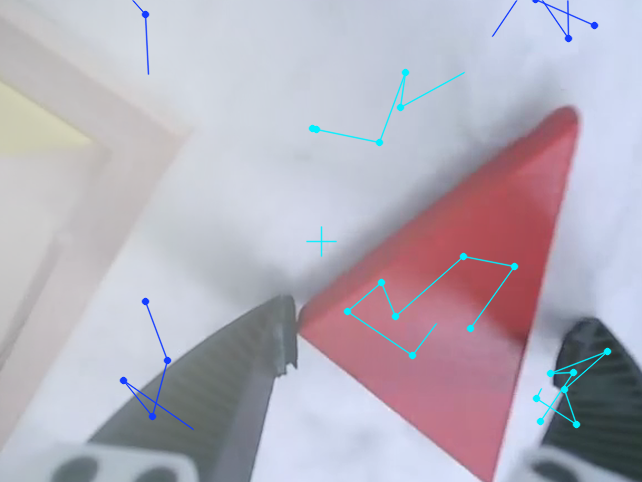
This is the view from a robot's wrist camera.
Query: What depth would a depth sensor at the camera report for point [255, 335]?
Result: 112 mm.
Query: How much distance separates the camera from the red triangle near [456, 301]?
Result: 118 mm.
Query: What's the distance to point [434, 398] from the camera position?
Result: 134 mm.
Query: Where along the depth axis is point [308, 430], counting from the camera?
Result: 161 mm.
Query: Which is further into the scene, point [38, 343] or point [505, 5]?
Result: Point [38, 343].
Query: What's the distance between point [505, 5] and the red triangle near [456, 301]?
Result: 62 mm.
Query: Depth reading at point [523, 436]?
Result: 153 mm.
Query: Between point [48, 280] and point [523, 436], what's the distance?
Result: 139 mm.
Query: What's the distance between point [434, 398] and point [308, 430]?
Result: 46 mm.
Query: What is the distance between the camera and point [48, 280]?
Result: 129 mm.
